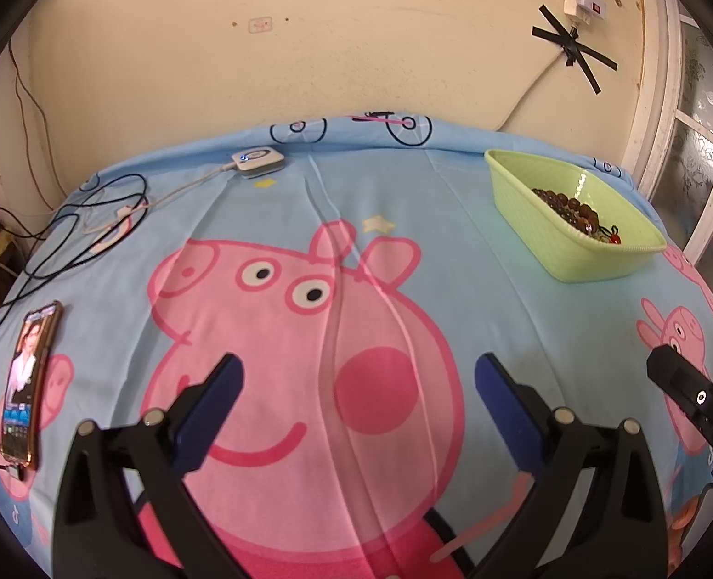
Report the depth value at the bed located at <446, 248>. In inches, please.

8.2 inches.

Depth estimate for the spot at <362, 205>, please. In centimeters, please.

The spot at <362, 205> sits about 25.3 centimeters away.

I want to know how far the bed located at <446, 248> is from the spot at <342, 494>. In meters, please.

Just about 0.179 meters.

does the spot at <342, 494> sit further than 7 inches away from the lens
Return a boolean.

false

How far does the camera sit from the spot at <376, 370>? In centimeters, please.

Estimated at 14.2 centimeters.

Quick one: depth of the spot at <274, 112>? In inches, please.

It's 13.7 inches away.

